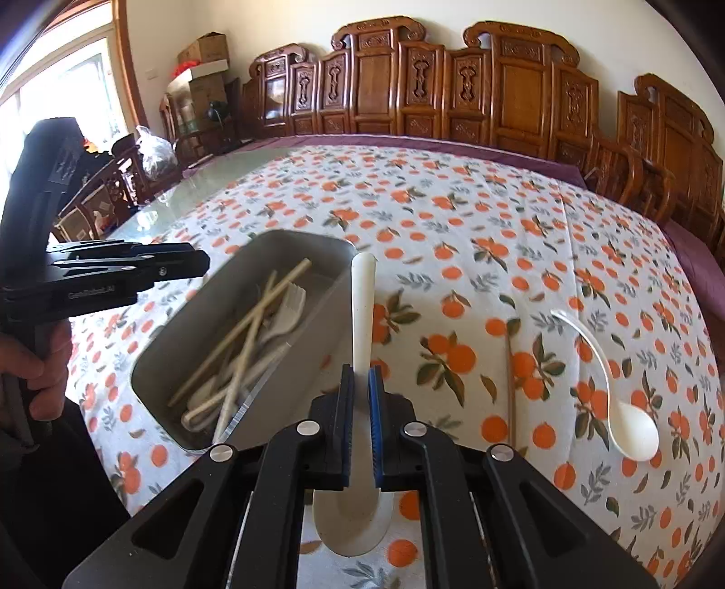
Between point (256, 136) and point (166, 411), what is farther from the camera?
point (256, 136)

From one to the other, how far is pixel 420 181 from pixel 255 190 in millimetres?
328

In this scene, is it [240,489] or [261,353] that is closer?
[240,489]

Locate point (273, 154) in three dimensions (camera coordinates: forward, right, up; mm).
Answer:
(719, -262, 454)

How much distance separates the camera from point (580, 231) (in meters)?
0.319

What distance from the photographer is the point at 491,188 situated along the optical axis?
42.2cm

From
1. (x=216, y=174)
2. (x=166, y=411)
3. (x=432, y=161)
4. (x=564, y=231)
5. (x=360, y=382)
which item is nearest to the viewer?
(x=360, y=382)

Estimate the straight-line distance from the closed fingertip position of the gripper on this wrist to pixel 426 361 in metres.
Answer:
0.098

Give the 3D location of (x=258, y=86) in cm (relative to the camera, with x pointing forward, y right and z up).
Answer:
(135.2, -69.4, 148.2)

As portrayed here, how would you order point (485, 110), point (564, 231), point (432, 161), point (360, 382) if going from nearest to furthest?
point (360, 382) → point (564, 231) → point (432, 161) → point (485, 110)

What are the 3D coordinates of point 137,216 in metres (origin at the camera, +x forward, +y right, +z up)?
(0.604, -0.671, 0.267)

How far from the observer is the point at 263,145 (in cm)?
135.0

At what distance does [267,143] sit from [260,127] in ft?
1.110

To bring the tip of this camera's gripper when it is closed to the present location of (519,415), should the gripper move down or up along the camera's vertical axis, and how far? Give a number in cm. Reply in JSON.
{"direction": "down", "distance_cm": 4.4}

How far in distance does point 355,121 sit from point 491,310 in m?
1.378

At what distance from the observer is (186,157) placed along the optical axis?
1336mm

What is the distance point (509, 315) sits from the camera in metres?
0.234

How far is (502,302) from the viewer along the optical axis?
245 millimetres

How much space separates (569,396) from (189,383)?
32.4 cm

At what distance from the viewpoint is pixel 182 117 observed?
131.9cm

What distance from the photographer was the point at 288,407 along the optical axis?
184mm

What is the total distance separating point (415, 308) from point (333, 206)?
0.240 metres

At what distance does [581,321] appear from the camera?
216 millimetres

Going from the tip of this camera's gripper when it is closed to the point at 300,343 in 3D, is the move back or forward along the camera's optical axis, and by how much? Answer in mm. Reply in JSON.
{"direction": "forward", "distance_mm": 49}

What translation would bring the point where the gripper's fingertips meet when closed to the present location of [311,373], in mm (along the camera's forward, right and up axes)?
(76, -38, -14)

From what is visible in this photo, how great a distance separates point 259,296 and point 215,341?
2.67 inches
